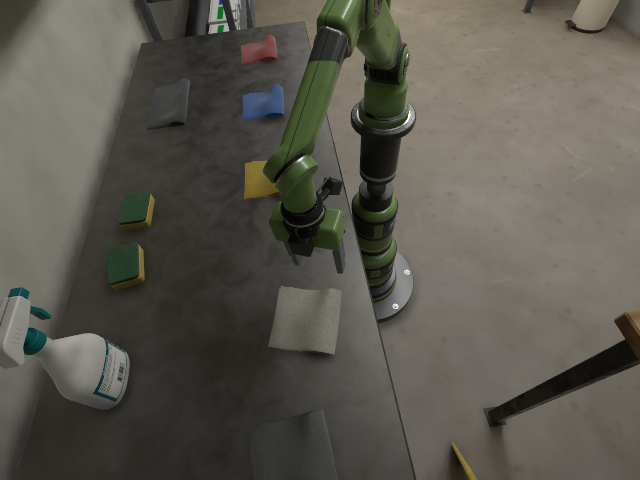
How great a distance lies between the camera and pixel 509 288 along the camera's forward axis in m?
1.644

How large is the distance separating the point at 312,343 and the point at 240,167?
0.534 m

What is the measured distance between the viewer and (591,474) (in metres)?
1.236

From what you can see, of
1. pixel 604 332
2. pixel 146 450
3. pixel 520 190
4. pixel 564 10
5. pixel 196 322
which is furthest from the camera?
pixel 564 10

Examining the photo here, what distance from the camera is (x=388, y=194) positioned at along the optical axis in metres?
1.151

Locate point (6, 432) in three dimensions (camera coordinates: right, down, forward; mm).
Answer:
(-536, 329, 612)

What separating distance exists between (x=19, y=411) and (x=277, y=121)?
0.892 meters

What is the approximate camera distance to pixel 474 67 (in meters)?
2.648

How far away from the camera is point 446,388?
142.2 centimetres

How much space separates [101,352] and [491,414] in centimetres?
132.5

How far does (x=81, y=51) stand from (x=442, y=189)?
1.702 metres

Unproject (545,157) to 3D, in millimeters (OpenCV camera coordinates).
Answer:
(1316, -482, 2091)

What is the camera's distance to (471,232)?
1.830m

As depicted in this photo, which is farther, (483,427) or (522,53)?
(522,53)

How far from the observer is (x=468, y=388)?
4.647 feet

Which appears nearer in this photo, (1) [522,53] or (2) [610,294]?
(2) [610,294]

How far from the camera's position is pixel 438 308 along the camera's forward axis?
1612mm

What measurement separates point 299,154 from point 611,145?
245.1cm

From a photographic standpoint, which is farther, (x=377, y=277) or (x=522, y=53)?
(x=522, y=53)

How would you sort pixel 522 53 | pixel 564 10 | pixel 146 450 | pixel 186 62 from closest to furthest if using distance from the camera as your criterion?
1. pixel 146 450
2. pixel 186 62
3. pixel 522 53
4. pixel 564 10

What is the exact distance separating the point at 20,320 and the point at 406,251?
5.115ft

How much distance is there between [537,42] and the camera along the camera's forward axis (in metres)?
2.782

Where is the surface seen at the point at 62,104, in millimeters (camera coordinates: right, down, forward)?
(-645, -340, 897)
